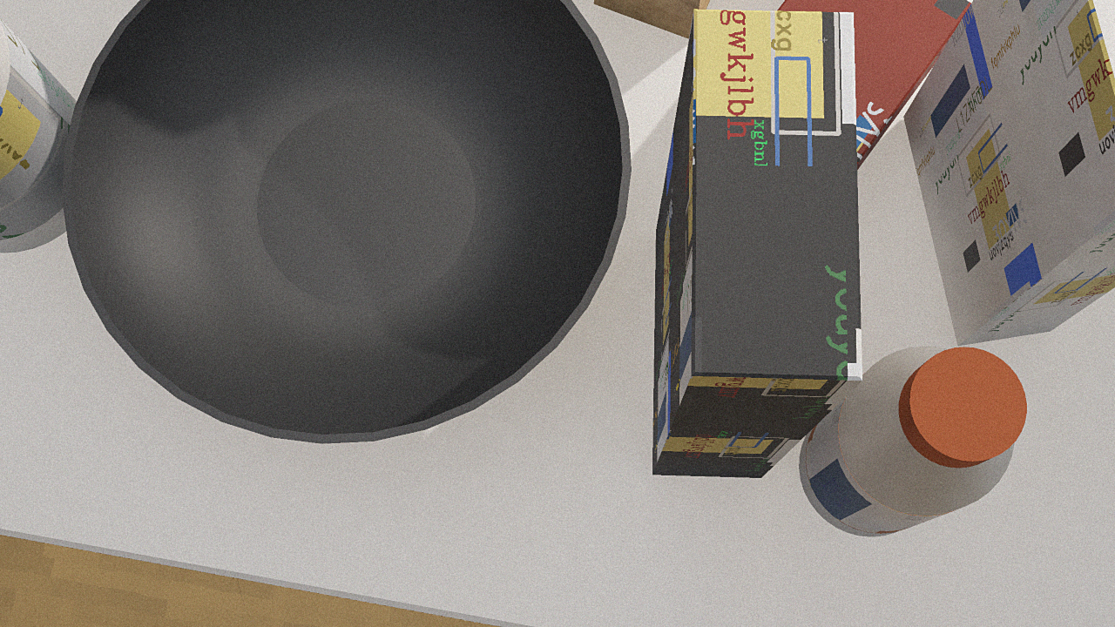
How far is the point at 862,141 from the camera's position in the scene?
46.1 cm

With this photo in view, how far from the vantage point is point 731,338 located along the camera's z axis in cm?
29.7

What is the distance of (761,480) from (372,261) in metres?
0.160

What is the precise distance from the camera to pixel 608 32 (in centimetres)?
50.7

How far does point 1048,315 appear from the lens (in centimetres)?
44.5

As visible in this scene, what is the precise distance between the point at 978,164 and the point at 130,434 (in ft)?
0.999

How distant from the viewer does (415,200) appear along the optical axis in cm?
48.8

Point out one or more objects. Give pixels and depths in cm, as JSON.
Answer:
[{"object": "box", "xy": [757, 243], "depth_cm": 30.3}]

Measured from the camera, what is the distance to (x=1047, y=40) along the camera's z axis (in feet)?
1.172

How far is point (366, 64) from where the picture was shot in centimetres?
49.9

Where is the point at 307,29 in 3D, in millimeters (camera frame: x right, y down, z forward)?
(-93, -106, 494)

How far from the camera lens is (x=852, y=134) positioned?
1.013 feet

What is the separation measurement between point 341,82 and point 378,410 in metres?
0.133

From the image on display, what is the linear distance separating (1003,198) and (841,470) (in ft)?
0.321

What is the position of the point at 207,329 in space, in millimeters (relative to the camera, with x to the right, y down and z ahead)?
(-122, 6, 462)

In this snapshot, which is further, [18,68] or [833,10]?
[833,10]

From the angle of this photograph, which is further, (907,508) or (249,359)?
(249,359)

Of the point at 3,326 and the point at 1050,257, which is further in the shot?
the point at 3,326
